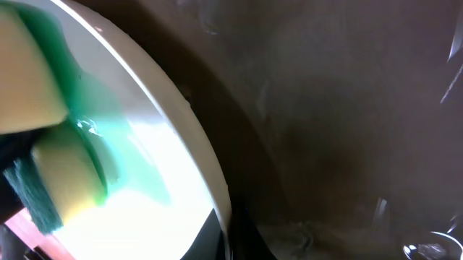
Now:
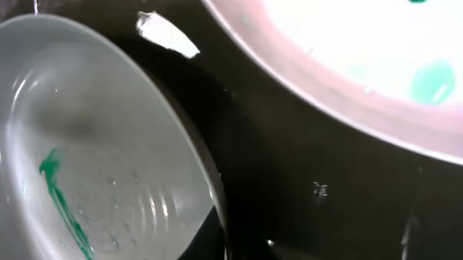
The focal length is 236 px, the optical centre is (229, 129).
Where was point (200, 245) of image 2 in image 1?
on the gripper
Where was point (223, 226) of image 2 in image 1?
on the gripper
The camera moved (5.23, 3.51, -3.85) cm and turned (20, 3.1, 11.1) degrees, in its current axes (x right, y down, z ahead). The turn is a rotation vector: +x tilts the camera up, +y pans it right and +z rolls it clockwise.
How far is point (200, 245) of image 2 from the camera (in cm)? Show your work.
Match in image 1: it moves with the camera, so can't triangulate
Depth by eye ≈ 6.1 cm
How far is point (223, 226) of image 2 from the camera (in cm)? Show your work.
Match in image 1: it moves with the camera, so can't triangulate
Depth by eye ≈ 8.2 cm
